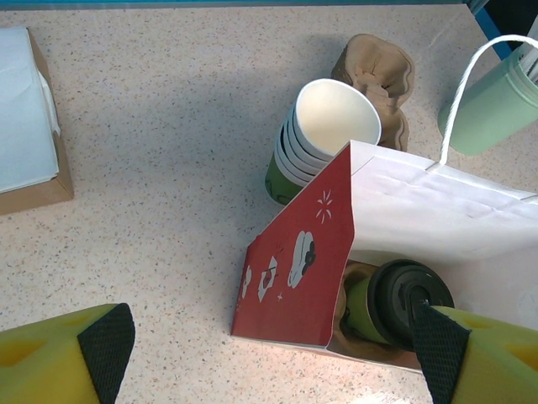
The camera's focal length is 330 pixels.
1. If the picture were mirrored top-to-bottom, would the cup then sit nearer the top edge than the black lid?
no
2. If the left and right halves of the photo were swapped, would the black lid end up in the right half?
no
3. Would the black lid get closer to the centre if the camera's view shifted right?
yes
